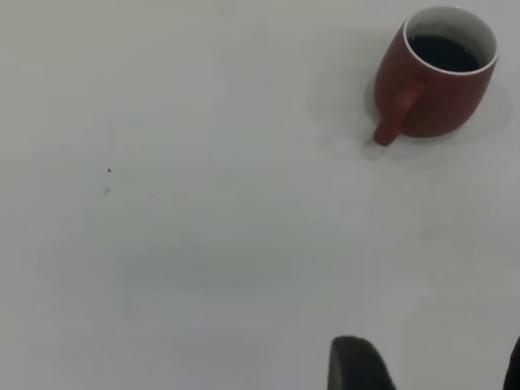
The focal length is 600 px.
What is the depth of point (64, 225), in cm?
53.1
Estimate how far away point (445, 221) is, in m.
0.530
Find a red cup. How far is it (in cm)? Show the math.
Position in the image: (432, 88)
Edges: (384, 58), (478, 105)
Size in the image = sqrt((478 - 384)^2 + (105 - 58)^2) = 105 px
Real size: about 9.1 cm
Depth = focal length * real size / size in the image = 600 * 9.1 / 105 = 52.0 cm
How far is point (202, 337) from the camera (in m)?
0.489
